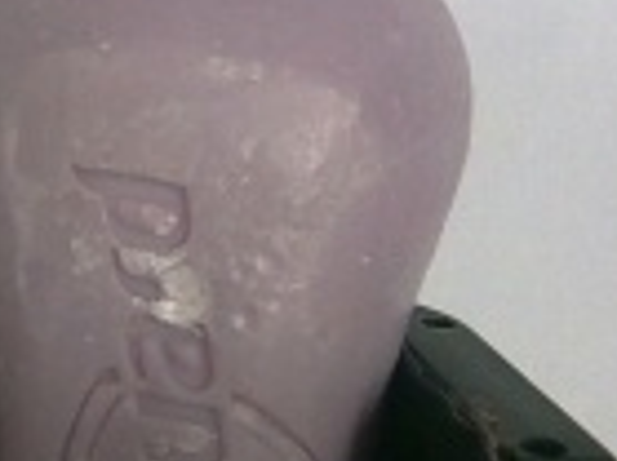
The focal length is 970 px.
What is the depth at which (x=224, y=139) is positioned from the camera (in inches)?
2.90

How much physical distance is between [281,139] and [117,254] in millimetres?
15

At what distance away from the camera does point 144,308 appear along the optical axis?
0.073 m

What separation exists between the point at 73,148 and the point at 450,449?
37mm

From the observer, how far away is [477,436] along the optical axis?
0.250 feet

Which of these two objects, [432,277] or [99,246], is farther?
[432,277]

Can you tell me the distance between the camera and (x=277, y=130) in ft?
0.245

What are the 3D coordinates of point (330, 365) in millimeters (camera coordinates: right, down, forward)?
(1, 11, 78)

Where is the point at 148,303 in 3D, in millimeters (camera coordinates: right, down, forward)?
(-12, 5, 73)

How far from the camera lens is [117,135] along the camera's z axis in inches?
2.84

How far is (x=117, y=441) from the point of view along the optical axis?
0.237 feet

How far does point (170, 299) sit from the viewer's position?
0.240ft

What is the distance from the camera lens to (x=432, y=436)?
0.268 feet

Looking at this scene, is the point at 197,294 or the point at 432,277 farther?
the point at 432,277

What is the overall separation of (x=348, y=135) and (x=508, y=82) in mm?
84

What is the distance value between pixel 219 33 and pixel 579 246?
0.100 meters

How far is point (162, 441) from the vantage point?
7.3cm

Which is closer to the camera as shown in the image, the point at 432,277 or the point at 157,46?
the point at 157,46

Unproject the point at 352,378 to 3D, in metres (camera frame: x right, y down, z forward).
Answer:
(0.003, 0.012, 0.080)
